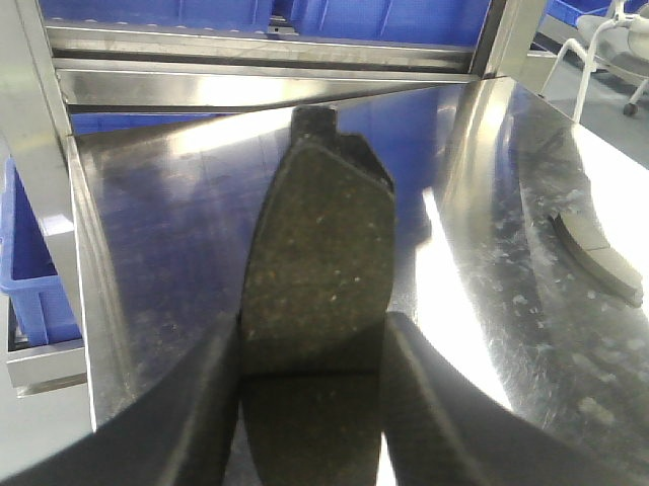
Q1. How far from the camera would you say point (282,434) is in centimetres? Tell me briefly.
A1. Around 12.0cm.

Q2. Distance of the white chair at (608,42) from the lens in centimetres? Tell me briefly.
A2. It's about 190.3cm away.

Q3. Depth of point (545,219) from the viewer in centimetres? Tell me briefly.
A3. Around 50.2cm.

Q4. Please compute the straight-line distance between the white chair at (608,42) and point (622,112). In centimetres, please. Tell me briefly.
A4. Roughly 61.5cm in a straight line.

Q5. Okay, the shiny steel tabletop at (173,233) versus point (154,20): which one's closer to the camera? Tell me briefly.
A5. That would be the shiny steel tabletop at (173,233).

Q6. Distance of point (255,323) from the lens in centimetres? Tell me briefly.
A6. Maybe 11.8cm.

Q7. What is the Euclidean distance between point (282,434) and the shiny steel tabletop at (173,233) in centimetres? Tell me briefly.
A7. That's roughly 34.8cm.

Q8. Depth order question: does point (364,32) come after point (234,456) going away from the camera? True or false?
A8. true

